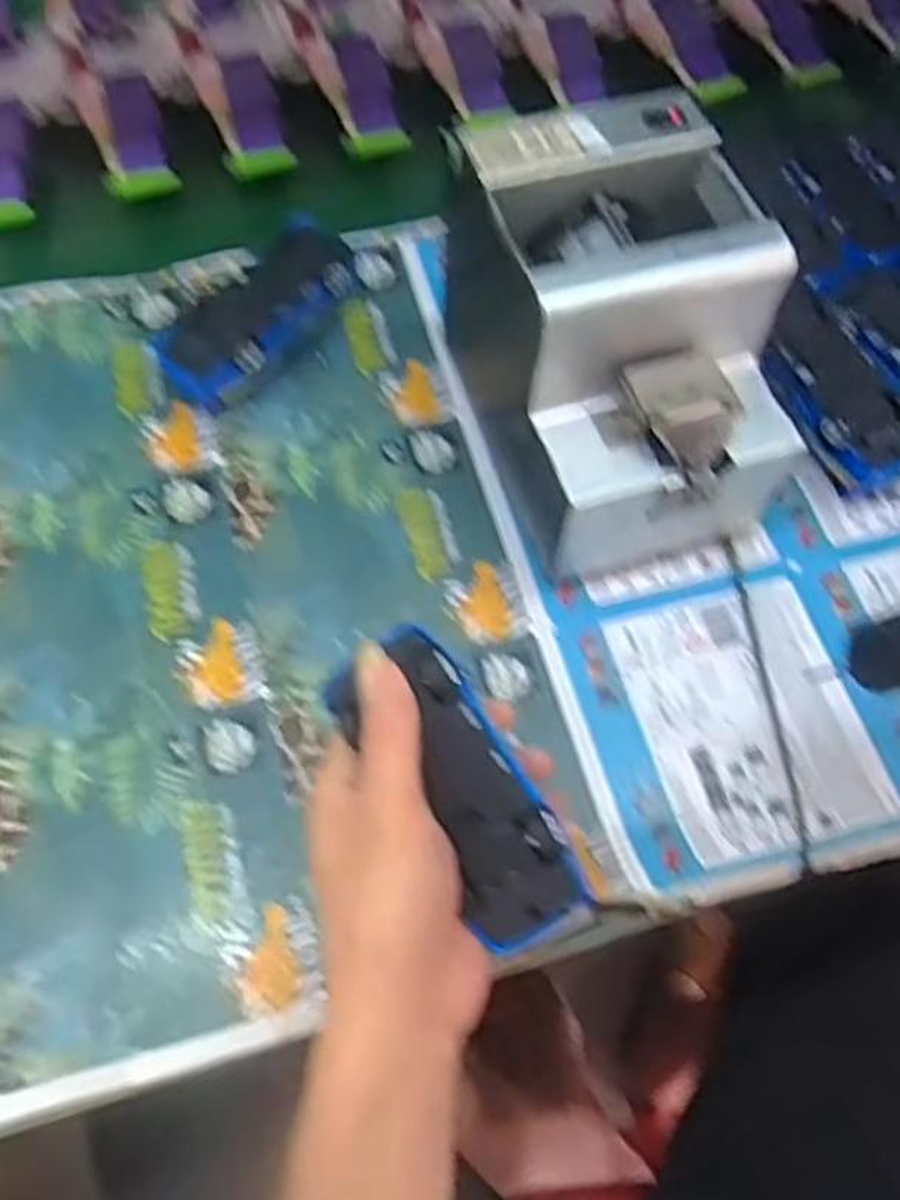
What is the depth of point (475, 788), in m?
0.34
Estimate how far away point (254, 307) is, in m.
0.51
